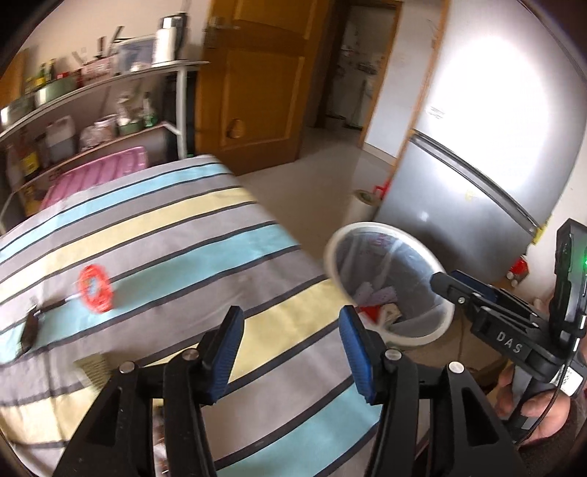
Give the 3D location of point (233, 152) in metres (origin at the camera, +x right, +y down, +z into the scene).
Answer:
(-0.337, -0.592, 1.223)

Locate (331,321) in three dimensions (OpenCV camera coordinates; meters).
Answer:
(0.041, 0.068, 0.210)

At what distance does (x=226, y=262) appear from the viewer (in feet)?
0.79

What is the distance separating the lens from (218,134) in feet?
3.52

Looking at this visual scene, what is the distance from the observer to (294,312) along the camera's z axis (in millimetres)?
212

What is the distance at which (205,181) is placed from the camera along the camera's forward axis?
34.8cm

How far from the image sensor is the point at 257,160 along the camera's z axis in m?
1.39

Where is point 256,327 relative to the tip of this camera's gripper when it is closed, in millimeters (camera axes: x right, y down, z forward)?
(-30, 33, 63)

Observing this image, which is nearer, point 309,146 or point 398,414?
point 398,414

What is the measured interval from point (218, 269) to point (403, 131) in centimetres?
242.6

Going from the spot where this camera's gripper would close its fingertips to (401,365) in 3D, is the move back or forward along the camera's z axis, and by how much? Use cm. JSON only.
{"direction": "back", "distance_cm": 6.3}

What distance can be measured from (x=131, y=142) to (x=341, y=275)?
1.21 meters

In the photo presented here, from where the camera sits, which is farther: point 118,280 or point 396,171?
point 396,171

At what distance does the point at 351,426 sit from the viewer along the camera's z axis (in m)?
0.14

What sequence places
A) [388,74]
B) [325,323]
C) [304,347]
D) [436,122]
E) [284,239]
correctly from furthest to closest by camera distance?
1. [388,74]
2. [436,122]
3. [284,239]
4. [325,323]
5. [304,347]

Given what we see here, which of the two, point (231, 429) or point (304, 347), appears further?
point (304, 347)

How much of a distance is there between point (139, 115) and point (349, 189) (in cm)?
142.2

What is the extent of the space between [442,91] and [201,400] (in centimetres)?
73.7

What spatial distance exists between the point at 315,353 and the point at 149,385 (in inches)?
5.91

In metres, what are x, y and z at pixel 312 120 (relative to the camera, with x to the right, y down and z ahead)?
(0.285, -1.689, 2.534)

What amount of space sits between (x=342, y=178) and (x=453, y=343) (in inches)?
52.85

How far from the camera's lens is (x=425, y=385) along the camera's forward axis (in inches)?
2.40

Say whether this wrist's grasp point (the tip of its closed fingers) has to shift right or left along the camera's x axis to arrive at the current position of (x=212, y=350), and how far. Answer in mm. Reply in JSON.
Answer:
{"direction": "left", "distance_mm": 30}

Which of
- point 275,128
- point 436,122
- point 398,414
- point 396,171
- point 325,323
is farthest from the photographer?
point 275,128

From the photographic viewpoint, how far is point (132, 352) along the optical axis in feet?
0.49

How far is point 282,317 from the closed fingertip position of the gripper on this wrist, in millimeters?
80

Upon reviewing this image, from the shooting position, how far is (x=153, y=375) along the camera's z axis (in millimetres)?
65
